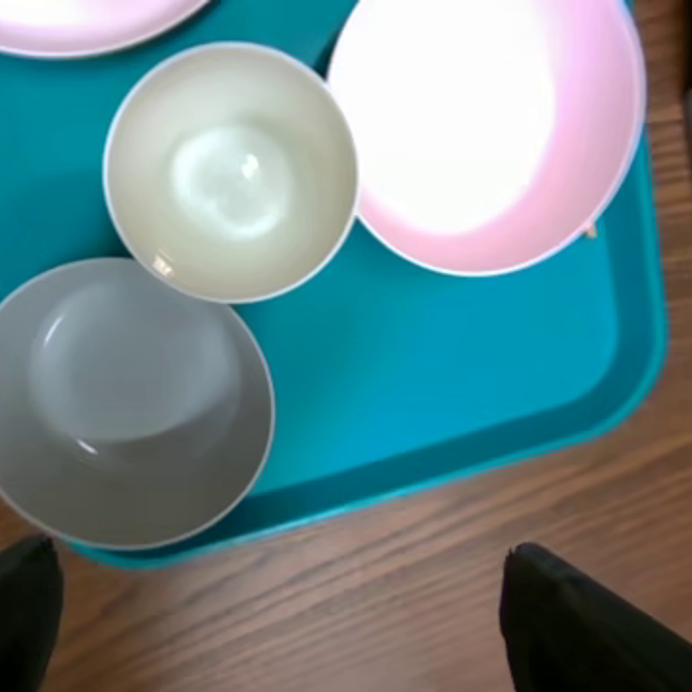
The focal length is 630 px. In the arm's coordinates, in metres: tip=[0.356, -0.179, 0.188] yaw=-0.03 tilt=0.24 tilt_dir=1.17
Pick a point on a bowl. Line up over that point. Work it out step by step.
Bowl: at (118, 391)
Spot straight below the gripper: (247, 345)
Gap right in the image: about -0.058 m
Gap up in the image: about -0.031 m
Image right, in the arm's axes = (cos(yaw), sin(yaw)) = (cos(-0.03), sin(-0.03)) = (1.000, -0.030)
Image up, in the arm's axes = (-sin(yaw), cos(yaw)) = (0.030, 1.000)
Move = gap right * image right + gap up * image up = -0.058 * (1.000, -0.030) + (-0.031) * (0.030, 1.000) = (-0.059, -0.029) m
Goal = tip + move = (0.356, -0.179) + (-0.059, -0.029) = (0.297, -0.208) m
Distance to move = sqrt((-0.059)^2 + (-0.029)^2) = 0.066 m
Lined up already (within 0.02 m)? 0.066 >= 0.02, so no
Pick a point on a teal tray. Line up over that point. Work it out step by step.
Teal tray: at (450, 375)
Spot straight below the gripper: (247, 345)
Gap right in the image: about 0.099 m
Gap up in the image: about -0.027 m
Image right, in the arm's axes = (cos(yaw), sin(yaw)) = (cos(-0.03), sin(-0.03)) = (1.000, -0.030)
Image up, in the arm's axes = (-sin(yaw), cos(yaw)) = (0.030, 1.000)
Move = gap right * image right + gap up * image up = 0.099 * (1.000, -0.030) + (-0.027) * (0.030, 1.000) = (0.098, -0.030) m
Goal = tip + move = (0.356, -0.179) + (0.098, -0.030) = (0.454, -0.209) m
Distance to move = sqrt(0.098^2 + (-0.030)^2) = 0.102 m
Lined up already (within 0.02 m)? 0.102 >= 0.02, so no
